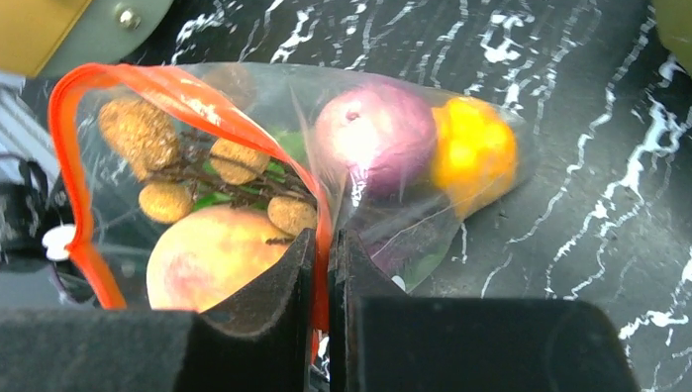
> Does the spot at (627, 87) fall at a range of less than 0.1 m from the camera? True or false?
False.
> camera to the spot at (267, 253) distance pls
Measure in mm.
Roughly 166 mm.
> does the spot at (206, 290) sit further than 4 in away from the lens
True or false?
True.
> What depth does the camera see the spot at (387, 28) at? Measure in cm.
Roughly 38.3 cm.
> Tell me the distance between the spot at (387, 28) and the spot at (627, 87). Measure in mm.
Roughly 198 mm.
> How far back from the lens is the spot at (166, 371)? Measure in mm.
Roughly 32 mm.
